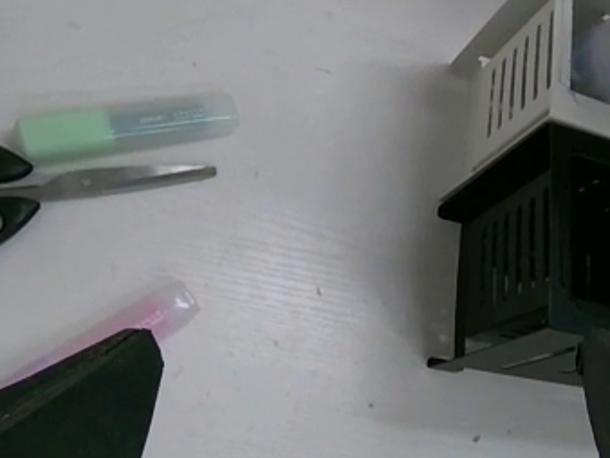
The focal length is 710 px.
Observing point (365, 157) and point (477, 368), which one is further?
point (365, 157)

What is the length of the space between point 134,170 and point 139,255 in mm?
48

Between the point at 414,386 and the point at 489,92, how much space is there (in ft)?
0.631

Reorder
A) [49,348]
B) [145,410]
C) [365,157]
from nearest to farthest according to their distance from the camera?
[145,410]
[49,348]
[365,157]

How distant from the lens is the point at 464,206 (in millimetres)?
435

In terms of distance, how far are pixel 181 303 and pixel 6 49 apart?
6.68 inches

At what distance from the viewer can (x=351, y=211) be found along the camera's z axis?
439mm

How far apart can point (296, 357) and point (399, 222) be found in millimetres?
110

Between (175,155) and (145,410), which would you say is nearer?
(145,410)

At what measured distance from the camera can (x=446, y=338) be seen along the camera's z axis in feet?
1.409

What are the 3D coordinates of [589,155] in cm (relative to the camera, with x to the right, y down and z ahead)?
(14.2, -3.7, 34.0)

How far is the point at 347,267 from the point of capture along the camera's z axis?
0.427m

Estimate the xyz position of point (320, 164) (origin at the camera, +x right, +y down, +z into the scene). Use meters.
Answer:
(0.011, -0.039, 0.444)

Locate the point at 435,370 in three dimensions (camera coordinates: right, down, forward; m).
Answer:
(0.080, 0.086, 0.421)

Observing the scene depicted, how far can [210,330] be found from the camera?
1.290 feet

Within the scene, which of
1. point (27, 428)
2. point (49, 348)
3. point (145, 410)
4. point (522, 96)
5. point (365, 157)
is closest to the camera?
point (27, 428)

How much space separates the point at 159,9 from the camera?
0.446m

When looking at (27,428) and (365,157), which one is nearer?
(27,428)

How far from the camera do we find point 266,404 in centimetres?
38.8

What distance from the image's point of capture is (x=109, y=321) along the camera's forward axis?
378 millimetres

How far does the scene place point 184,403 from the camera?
0.377 m

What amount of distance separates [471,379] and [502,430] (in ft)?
0.121

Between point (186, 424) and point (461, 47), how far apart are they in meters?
0.318
